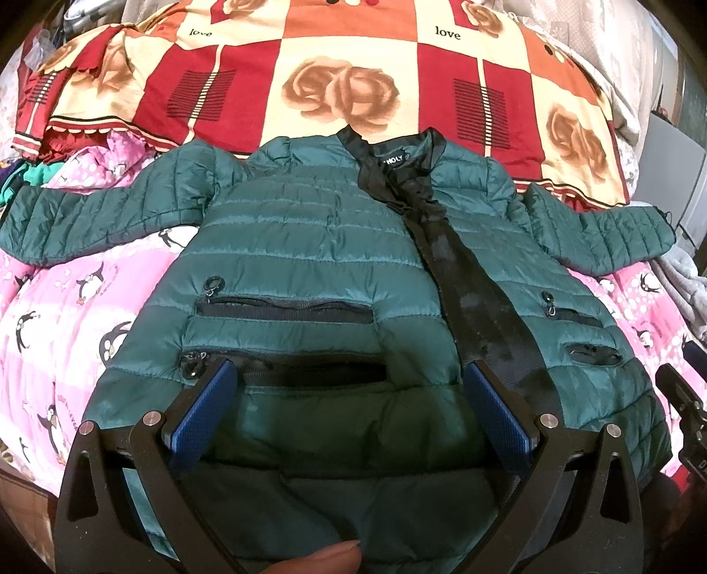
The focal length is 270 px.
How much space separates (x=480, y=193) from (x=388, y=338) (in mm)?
359

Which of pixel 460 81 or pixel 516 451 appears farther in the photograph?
pixel 460 81

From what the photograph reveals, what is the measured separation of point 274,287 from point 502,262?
0.20 metres

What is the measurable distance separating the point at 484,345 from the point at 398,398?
0.07 m

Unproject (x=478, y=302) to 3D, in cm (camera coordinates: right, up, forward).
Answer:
(9.0, -0.9, 17.7)

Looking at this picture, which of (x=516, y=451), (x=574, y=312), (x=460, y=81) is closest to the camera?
(x=516, y=451)

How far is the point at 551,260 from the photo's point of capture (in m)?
0.29

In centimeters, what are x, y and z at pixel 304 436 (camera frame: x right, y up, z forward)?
(-2.0, -6.3, 10.4)

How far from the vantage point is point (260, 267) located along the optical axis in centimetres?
18.0

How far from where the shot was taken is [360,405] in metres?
0.12

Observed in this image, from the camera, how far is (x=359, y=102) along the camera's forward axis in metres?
0.39

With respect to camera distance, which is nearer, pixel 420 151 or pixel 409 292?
pixel 409 292

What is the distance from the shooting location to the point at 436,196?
1.231 feet

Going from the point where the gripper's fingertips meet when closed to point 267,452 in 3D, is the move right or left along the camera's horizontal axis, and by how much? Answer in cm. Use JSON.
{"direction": "left", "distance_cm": 3.5}

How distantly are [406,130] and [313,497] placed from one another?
19.13 inches

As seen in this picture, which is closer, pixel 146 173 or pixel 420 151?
pixel 146 173

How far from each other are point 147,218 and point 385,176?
0.31 meters

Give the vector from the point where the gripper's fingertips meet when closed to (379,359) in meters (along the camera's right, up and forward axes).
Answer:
(0.015, -0.001, 0.007)

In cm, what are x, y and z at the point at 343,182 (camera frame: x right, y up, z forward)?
(-0.9, 14.3, 34.5)

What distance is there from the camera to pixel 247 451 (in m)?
0.10

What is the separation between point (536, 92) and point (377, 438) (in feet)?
2.22

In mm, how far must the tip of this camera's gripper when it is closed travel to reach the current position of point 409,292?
66

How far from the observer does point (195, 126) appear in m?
0.36

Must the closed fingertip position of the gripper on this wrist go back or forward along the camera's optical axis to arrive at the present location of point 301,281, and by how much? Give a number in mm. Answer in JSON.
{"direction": "forward", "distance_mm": 45}

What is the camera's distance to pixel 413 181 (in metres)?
0.38

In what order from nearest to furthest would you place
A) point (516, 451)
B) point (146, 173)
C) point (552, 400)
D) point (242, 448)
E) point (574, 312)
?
point (516, 451)
point (242, 448)
point (552, 400)
point (574, 312)
point (146, 173)

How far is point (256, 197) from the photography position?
0.821 feet
